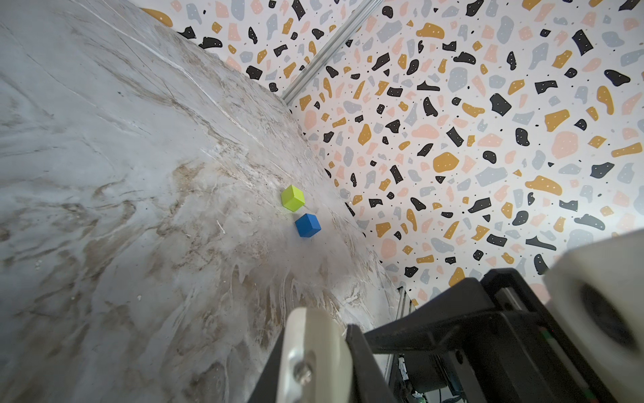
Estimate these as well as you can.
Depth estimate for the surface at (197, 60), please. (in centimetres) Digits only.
44.4

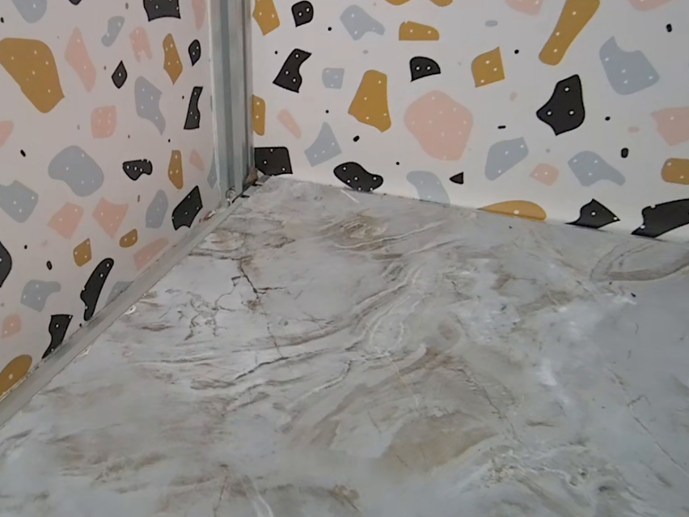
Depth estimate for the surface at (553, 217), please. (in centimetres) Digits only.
56.8

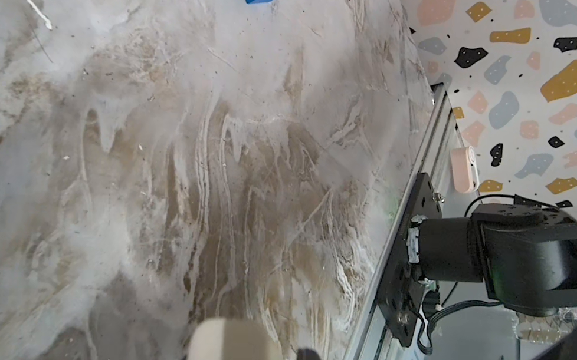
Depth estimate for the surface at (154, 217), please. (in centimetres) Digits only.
20.8

